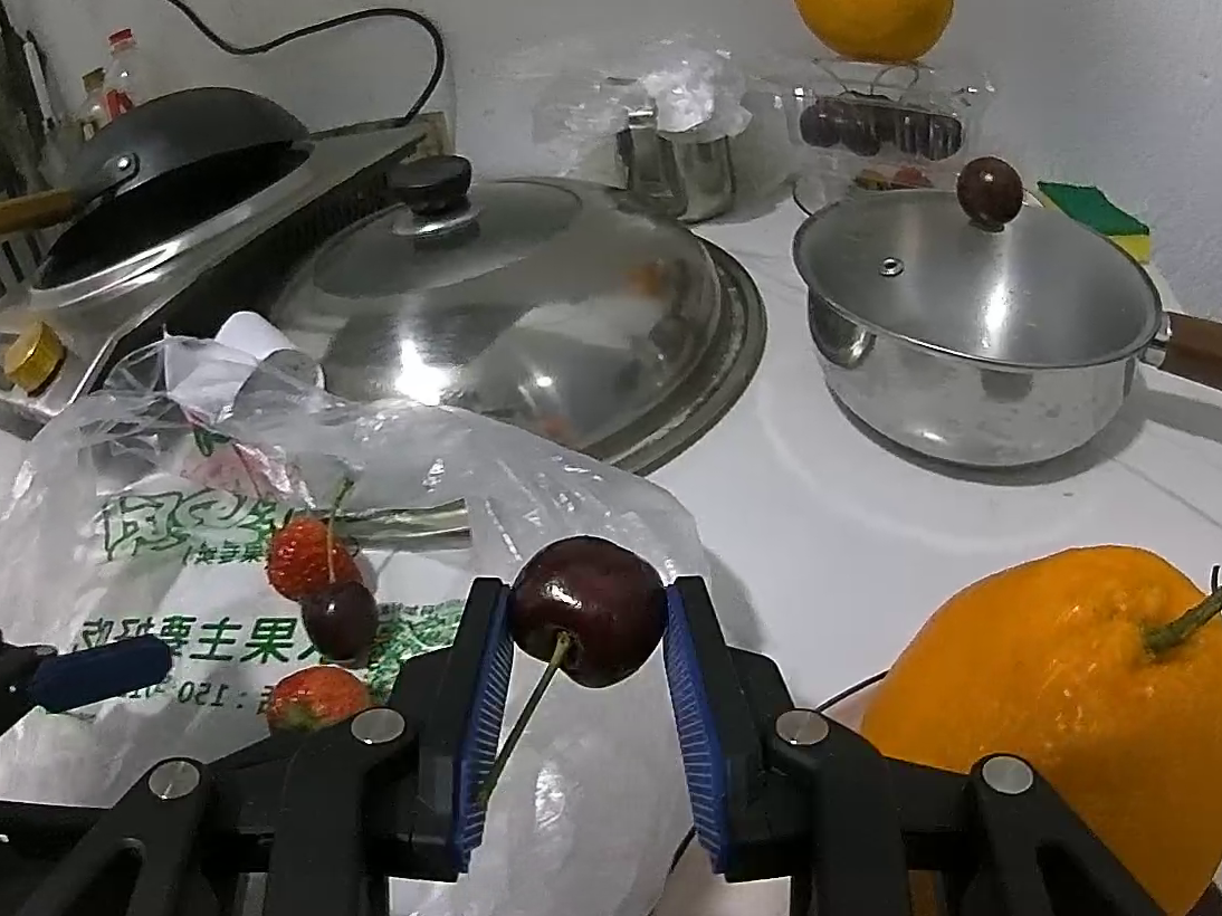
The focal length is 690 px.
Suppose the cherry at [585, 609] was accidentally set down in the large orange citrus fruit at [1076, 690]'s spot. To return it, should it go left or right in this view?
Left
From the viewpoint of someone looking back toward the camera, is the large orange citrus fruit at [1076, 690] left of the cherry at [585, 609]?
Yes
